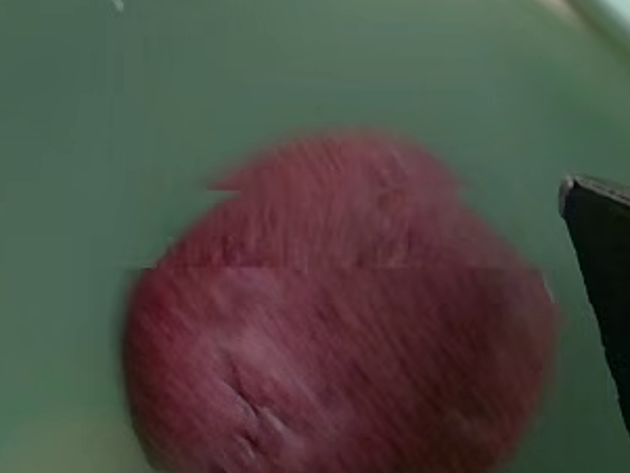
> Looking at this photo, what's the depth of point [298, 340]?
10.9 cm
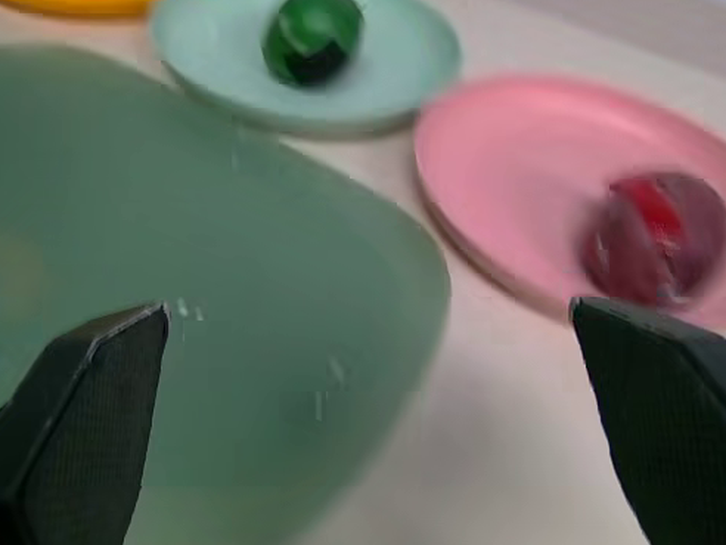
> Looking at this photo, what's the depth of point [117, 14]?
37.6 cm
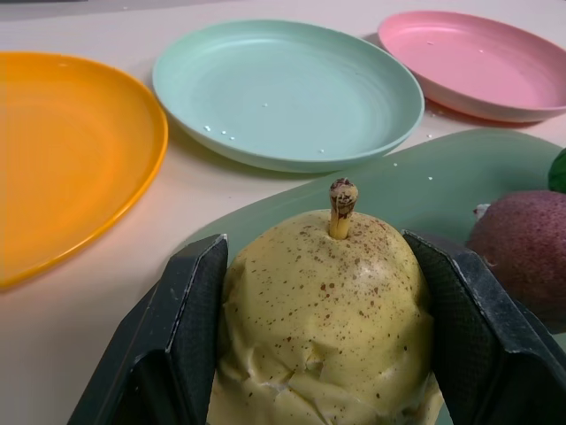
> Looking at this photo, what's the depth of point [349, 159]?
20.5 cm
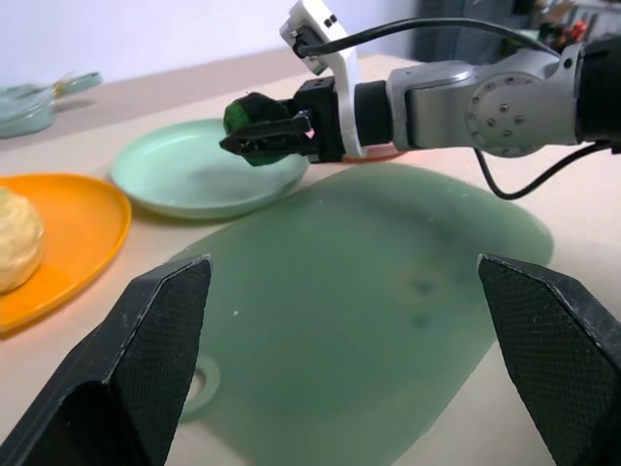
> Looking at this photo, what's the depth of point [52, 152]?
44.3 cm
